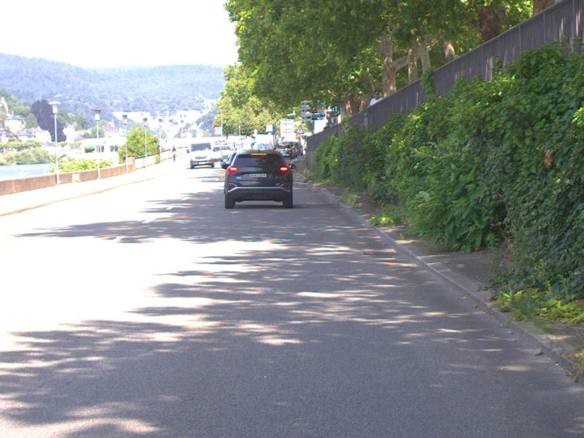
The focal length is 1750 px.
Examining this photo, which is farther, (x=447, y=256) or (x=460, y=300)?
(x=447, y=256)

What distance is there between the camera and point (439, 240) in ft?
74.8

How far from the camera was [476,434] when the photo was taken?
28.1 feet

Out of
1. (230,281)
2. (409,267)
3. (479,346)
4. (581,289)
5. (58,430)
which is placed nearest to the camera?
(58,430)

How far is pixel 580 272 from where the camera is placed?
14861 mm

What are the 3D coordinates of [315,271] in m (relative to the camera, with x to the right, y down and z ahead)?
(0.25, 0.56, 18.88)

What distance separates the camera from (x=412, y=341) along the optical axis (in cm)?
1232

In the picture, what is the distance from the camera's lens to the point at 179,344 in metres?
11.9

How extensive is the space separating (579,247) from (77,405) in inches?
240

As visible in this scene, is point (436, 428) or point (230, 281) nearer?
point (436, 428)

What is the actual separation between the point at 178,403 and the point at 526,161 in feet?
29.6

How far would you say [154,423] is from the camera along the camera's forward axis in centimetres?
893

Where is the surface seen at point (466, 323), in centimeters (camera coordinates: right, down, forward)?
(133, 79, 1333)

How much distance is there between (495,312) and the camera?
14169 mm

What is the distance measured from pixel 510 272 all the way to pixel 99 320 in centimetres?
457

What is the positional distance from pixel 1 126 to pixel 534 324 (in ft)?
167

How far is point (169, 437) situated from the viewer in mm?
8434

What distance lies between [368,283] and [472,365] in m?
6.14

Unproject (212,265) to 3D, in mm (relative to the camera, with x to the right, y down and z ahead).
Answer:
(-907, 526, 19906)

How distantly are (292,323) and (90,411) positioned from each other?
4268mm

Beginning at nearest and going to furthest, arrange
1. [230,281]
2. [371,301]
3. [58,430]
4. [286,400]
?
[58,430]
[286,400]
[371,301]
[230,281]

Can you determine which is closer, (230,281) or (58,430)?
(58,430)

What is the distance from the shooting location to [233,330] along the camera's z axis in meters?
12.9
